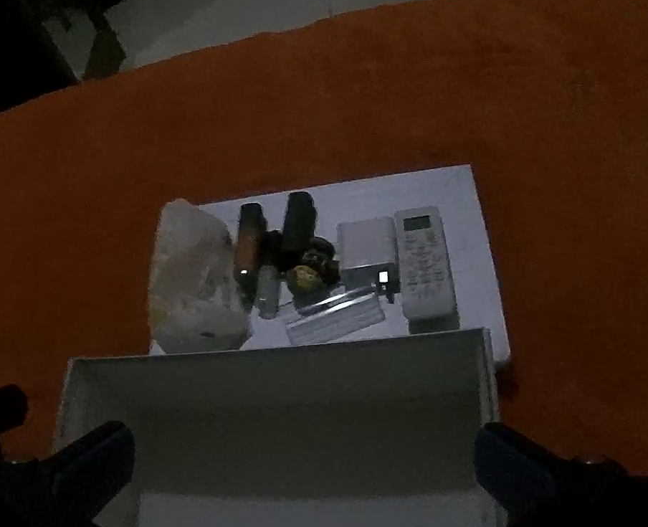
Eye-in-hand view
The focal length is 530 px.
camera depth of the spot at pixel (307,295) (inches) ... 21.1
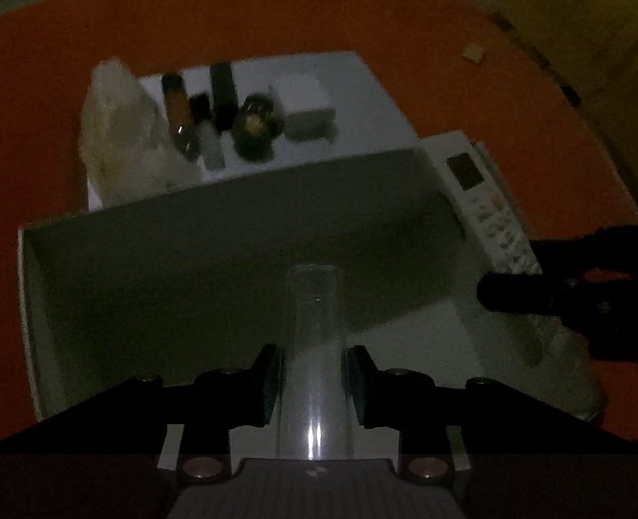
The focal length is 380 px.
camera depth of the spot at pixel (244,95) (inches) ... 15.7
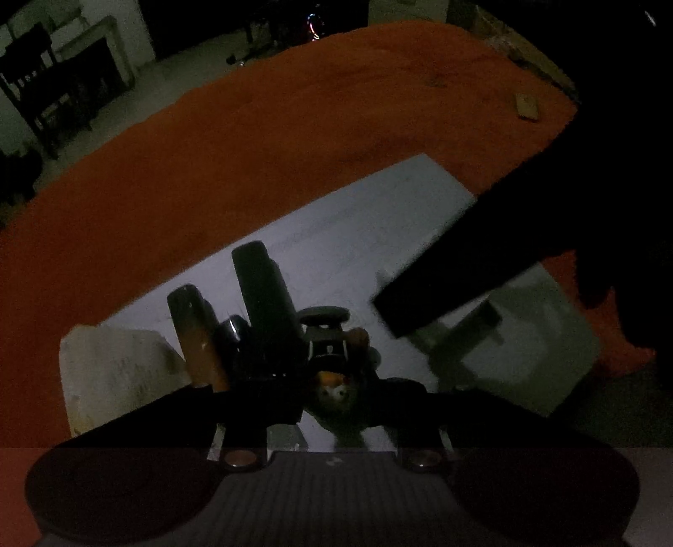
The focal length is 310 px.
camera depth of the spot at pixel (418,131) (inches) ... 13.9
